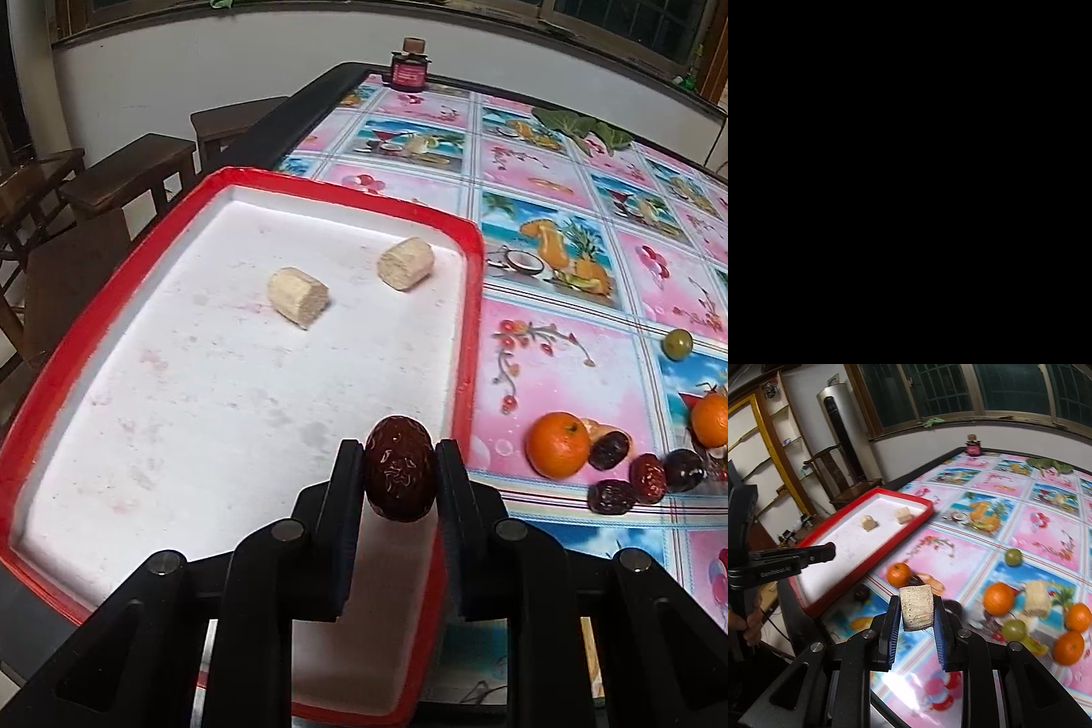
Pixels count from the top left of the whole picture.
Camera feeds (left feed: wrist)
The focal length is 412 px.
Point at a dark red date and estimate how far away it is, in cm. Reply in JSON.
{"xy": [399, 476], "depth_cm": 10.8}
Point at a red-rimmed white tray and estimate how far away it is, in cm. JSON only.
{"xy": [52, 362], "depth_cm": 15.2}
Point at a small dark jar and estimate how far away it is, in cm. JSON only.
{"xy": [409, 66], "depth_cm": 52.5}
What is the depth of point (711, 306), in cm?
32.1
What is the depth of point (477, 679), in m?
0.131
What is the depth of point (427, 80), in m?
0.610
